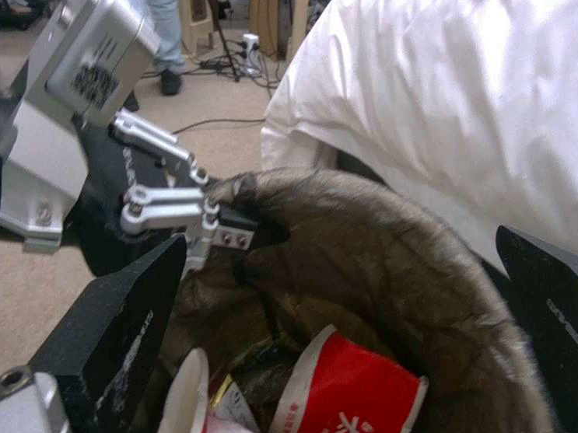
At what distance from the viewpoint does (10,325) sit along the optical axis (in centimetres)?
77.0

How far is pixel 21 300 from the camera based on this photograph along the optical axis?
822 mm

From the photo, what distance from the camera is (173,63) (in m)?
1.890

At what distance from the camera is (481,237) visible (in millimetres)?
422

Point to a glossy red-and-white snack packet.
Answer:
(349, 413)

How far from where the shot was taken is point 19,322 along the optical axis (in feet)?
2.554

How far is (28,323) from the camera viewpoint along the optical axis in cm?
77.6
